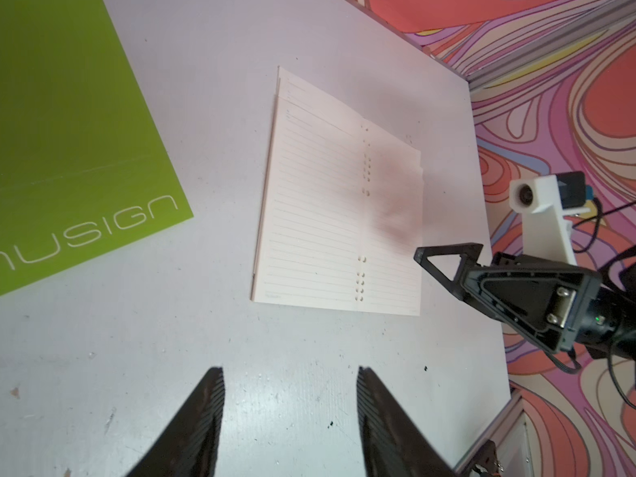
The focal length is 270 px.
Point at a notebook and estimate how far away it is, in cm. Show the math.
Pixel: (344, 184)
Endpoints: (335, 308), (355, 111)
Size in pixels = √((355 - 335)² + (308 - 111)²) = 198 px
Physical size ≈ 25.4 cm
Depth = focal length × physical size / size in pixels = 270 × 25.4 / 198 = 34.6 cm
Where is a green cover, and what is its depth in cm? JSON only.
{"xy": [31, 150], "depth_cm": 16.5}
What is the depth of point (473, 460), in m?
0.469
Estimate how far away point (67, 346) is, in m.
0.182
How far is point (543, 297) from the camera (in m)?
0.219
